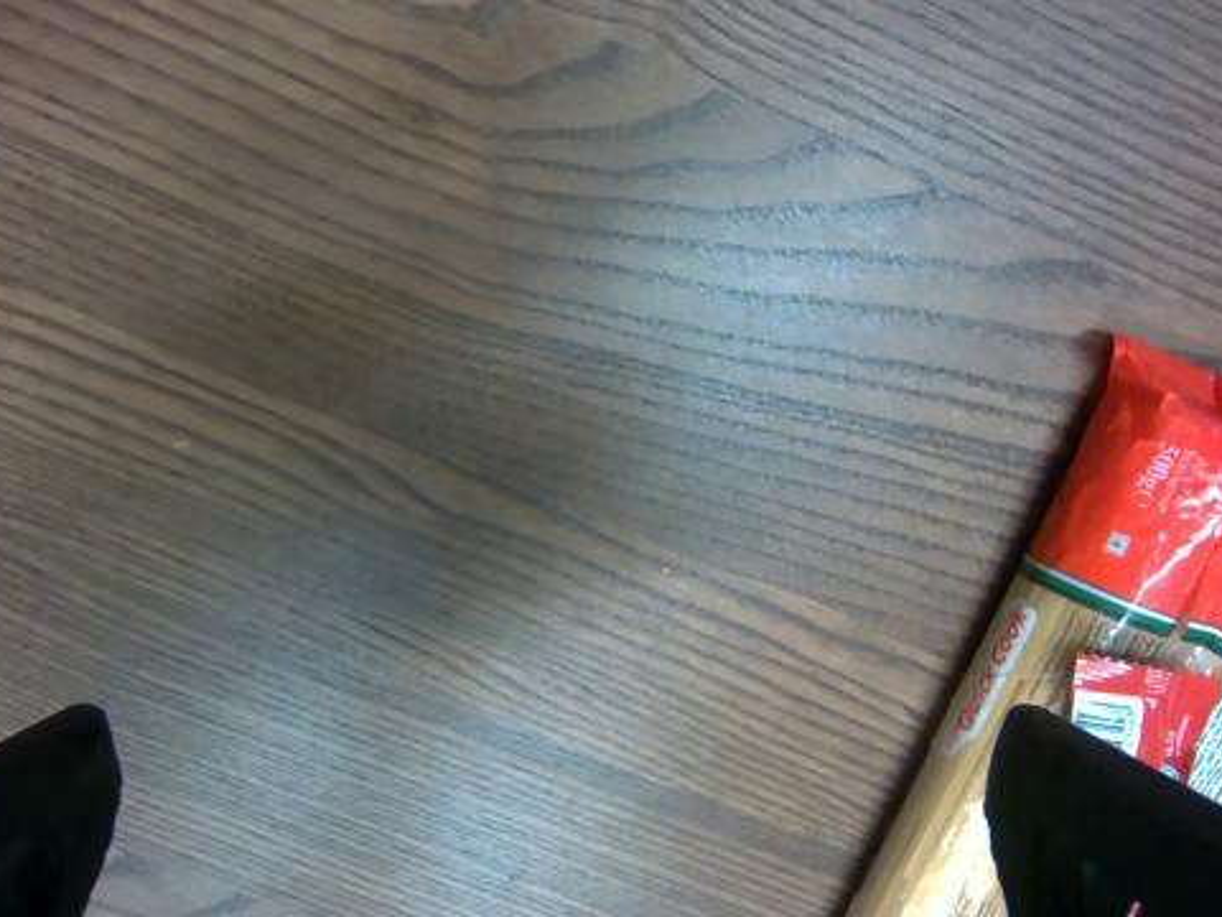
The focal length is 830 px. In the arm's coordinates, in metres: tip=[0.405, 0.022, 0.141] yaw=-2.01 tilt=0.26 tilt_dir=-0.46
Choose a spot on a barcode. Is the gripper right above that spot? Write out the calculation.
Barcode: at (1106, 711)
Going straight down, the gripper lands at: (533, 479)
Error right in the image ≈ 0.150 m
Error up in the image ≈ -0.052 m
Image right, in the arm's axes = (cos(yaw), sin(yaw)) = (cos(-2.01), sin(-2.01)) = (-0.425, -0.905)
Image up, in the arm's axes = (-sin(yaw), cos(yaw)) = (0.905, -0.425)
Move = error right * image right + error up * image up = 0.150 * (-0.425, -0.905) + (-0.052) * (0.905, -0.425) = (-0.111, -0.114) m
New position = tip + move = (0.405, 0.022) + (-0.111, -0.114) = (0.294, -0.092) m
Distance to move = sqrt((-0.111)^2 + (-0.114)^2) = 0.159 m
Lined up (within 0.02 m)? 0.159 >= 0.02, so no
